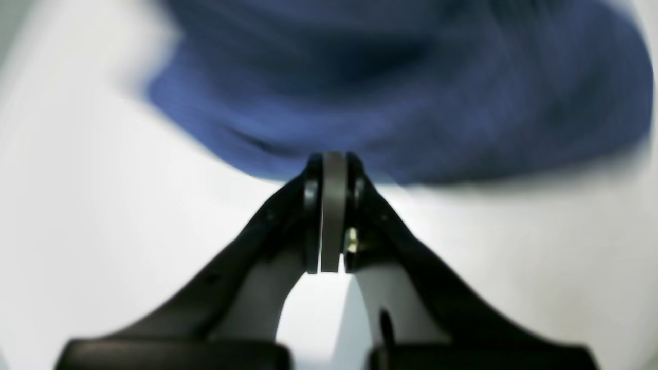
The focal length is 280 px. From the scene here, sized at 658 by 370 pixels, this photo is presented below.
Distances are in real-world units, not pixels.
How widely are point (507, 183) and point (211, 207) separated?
0.250 m

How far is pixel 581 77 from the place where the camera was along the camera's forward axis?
201mm

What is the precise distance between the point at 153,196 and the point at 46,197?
0.148 metres

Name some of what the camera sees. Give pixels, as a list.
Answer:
- t-shirt (410,88)

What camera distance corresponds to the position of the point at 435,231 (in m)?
0.210

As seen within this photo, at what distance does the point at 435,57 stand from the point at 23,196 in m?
0.466

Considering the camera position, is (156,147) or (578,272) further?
(156,147)

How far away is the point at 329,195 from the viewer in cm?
9.2

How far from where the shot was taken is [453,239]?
206 millimetres

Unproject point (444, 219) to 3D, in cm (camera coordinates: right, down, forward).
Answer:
(8.3, 2.4, 21.0)

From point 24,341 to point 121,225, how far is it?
173 millimetres

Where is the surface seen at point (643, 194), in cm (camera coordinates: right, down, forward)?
(20.4, 0.4, 18.0)

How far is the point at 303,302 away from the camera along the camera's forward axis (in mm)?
229

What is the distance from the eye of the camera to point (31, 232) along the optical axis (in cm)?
30.9

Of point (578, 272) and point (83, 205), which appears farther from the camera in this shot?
point (83, 205)

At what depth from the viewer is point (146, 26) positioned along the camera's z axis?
29.5 cm

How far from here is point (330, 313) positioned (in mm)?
222
